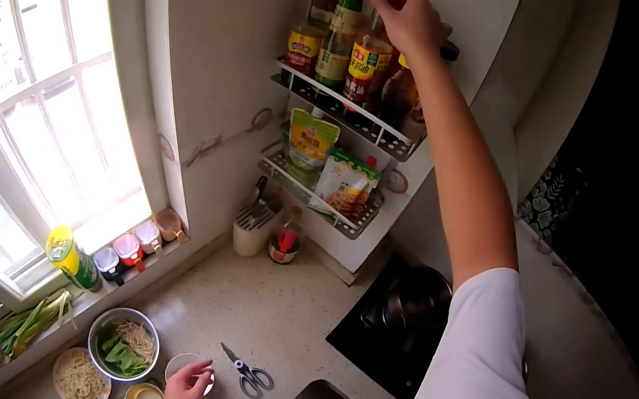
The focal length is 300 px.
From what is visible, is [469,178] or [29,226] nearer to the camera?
[469,178]

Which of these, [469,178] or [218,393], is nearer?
[469,178]

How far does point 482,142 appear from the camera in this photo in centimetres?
30.5

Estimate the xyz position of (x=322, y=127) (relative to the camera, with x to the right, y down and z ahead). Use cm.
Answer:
(0.9, -15.8, 64.5)

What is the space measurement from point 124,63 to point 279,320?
31.54 inches

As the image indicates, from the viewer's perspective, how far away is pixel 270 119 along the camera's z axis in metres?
0.757

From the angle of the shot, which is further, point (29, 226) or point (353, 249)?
point (353, 249)

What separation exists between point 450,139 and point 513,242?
0.139m

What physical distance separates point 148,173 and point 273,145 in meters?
0.338

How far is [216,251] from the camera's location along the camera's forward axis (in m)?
0.956

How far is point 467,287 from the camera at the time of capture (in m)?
0.280

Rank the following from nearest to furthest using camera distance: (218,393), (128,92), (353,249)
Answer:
(128,92)
(218,393)
(353,249)

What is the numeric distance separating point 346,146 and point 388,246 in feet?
1.748

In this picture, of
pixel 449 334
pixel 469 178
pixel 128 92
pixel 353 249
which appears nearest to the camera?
pixel 449 334

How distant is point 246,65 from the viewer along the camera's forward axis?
55.3 cm

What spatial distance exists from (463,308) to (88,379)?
879 millimetres

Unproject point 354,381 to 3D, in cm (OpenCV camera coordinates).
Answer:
(12.7, 55.5, 79.1)

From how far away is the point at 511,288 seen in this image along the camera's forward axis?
0.836ft

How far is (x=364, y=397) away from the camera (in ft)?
2.493

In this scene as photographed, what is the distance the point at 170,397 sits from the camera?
0.399m

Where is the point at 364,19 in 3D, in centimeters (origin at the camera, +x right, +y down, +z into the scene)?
(8.4, -28.5, 41.5)

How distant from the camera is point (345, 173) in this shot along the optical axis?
0.650m

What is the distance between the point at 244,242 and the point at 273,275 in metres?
0.160
